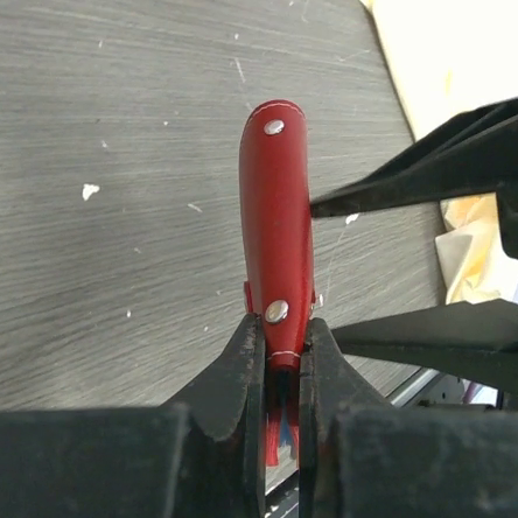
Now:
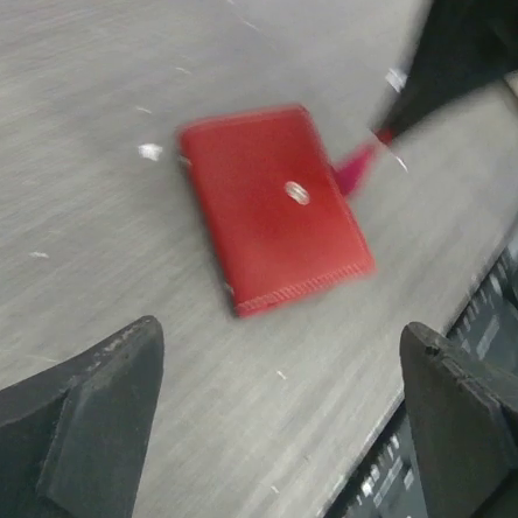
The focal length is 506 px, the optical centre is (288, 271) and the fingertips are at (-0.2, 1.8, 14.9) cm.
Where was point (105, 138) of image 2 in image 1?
[50, 160]
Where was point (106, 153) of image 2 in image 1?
[42, 176]
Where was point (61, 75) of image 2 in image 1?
[37, 72]
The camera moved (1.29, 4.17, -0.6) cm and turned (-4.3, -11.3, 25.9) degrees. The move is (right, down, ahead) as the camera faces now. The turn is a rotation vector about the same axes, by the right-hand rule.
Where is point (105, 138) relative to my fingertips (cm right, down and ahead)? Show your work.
Match in image 1: (50, 160)
Lens distortion: small
Without the rotation = (50, 160) rotated by (4.3, 11.3, -25.9) degrees = (128, 218)
Shift in y = 218 - 138 = 80 px
Pixels from centre = 218 - 271 = -53 px
Depth = (focal length · move down - pixels from centre · move ahead) / shift = (506 · 4.17 - (-53) · (-0.6)) / 80 = (2110.02 - 31.8) / 80 = 2078.22 / 80 = 26.0 cm
Right of the camera = (x - centre x) · depth / focal length = (105 - 288) · 26.0 / 506 = -9.4 cm
Down from the camera = (y - centre y) · depth / focal length = (138 - 271) · 26.0 / 506 = -6.8 cm
Offset = (right, down, depth) - fingertips = (-9.4, -6.8, 26.0) - (-0.2, 1.8, 14.9) = (-9.2, -8.6, 11.1) cm
Would the fingertips close on that exact spot? no
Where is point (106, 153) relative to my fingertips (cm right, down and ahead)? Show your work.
Match in image 1: (42, 176)
Lens distortion: small
Without the rotation = (42, 176) rotated by (4.3, 11.3, -25.9) degrees = (128, 235)
Shift in y = 235 - 153 = 82 px
Pixels from centre = 235 - 271 = -36 px
Depth = (focal length · move down - pixels from centre · move ahead) / shift = (506 · 4.17 - (-36) · (-0.6)) / 82 = (2110.02 - 21.6) / 82 = 2088.42 / 82 = 25.5 cm
Right of the camera = (x - centre x) · depth / focal length = (106 - 288) · 25.5 / 506 = -9.2 cm
Down from the camera = (y - centre y) · depth / focal length = (153 - 271) · 25.5 / 506 = -5.9 cm
Offset = (right, down, depth) - fingertips = (-9.2, -5.9, 25.5) - (-0.2, 1.8, 14.9) = (-9.0, -7.7, 10.6) cm
Would the fingertips close on that exact spot? no
